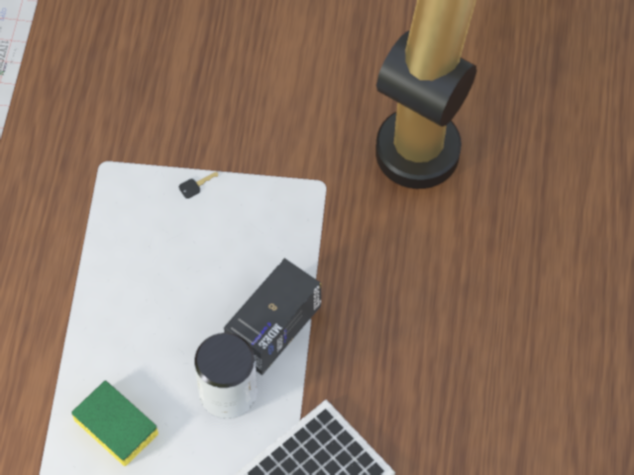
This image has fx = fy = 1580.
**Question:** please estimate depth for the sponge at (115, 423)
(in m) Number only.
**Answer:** 1.98

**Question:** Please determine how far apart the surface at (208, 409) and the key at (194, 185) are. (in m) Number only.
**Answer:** 0.33

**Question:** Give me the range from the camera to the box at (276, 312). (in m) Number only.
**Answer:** 2.00

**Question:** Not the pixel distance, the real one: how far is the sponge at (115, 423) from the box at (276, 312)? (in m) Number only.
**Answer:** 0.24

